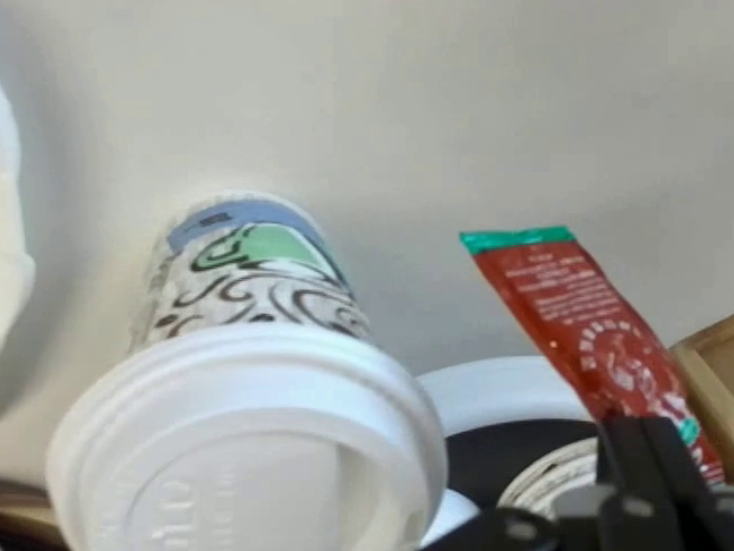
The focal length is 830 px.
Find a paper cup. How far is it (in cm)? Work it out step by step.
Position in the image: (248, 458)
Endpoints: (63, 535), (367, 336)
Apparent span = sqrt((367 - 63)^2 + (535 - 336)^2) = 363 px
Physical span ≈ 8.1 cm
Distance = focal length * physical span / apparent span = 830 * 8.1 / 363 = 18.5 cm
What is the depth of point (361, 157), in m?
0.27
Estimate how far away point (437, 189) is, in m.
0.29
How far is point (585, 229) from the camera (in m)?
0.31
